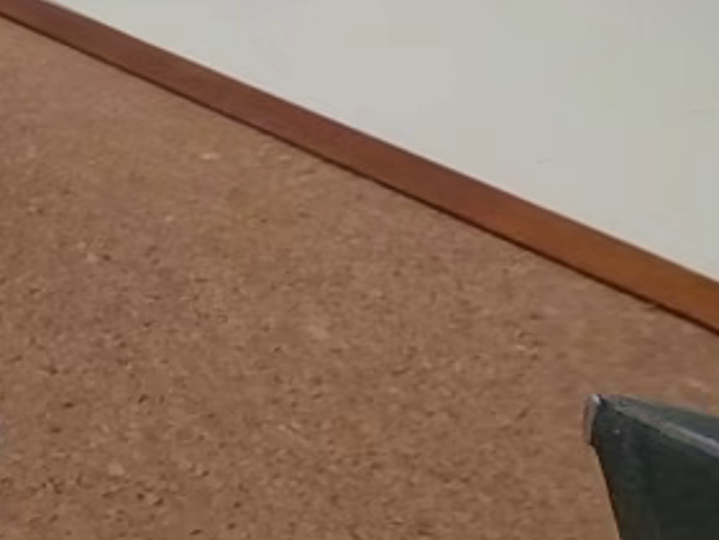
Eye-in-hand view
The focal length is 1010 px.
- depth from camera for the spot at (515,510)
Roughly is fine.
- 21 centimetres
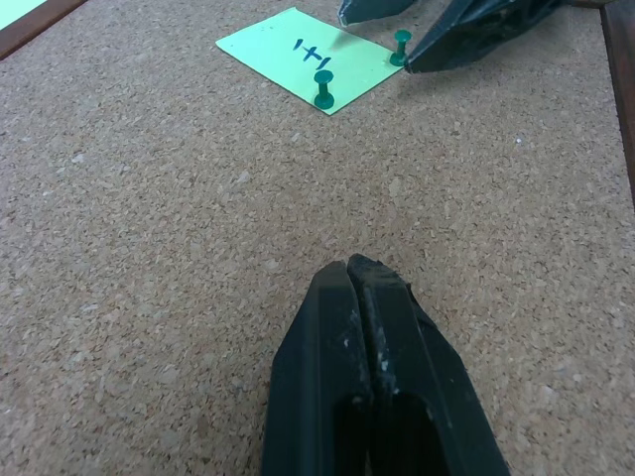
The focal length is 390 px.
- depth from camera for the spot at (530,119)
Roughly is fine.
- 14 centimetres
